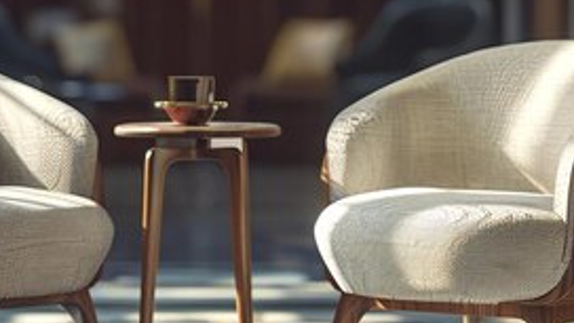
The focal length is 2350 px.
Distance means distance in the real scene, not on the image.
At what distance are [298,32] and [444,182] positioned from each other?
22.4ft

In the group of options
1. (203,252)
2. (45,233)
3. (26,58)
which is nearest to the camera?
(45,233)

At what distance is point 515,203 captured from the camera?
4556 millimetres

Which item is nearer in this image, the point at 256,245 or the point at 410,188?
the point at 410,188

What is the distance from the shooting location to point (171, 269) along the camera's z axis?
22.9ft

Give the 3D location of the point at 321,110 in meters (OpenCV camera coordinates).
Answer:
(0.17, -0.25, 11.50)

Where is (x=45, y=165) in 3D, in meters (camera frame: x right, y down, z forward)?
(-0.49, 0.01, 4.74)

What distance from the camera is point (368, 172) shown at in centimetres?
473

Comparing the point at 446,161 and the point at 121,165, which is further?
the point at 121,165

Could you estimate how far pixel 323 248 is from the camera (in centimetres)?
451

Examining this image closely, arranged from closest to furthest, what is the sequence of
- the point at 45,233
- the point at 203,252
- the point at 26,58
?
the point at 45,233, the point at 203,252, the point at 26,58

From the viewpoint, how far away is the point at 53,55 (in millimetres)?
11360

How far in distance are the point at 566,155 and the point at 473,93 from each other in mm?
600

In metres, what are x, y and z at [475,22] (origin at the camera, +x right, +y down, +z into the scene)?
(0.85, -0.63, 10.67)

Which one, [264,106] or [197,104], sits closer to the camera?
[197,104]

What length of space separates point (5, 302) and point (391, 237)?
2.38 feet

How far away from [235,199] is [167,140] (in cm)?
19

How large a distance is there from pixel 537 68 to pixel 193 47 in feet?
23.1

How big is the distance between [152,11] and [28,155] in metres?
7.15

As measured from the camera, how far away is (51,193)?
15.2ft

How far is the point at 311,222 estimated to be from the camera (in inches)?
338

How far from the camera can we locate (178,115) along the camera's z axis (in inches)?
178

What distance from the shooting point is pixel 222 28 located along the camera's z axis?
11873 mm
